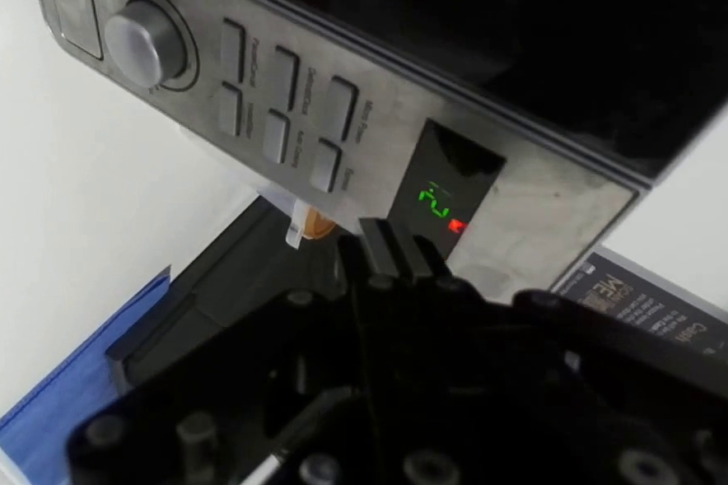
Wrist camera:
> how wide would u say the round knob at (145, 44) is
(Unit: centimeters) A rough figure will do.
roughly 3 centimeters
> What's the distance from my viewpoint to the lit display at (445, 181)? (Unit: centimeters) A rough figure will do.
roughly 18 centimeters
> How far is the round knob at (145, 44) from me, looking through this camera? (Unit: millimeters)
roughly 223 millimeters
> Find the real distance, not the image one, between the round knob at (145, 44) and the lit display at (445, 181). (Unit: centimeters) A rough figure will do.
roughly 12 centimeters
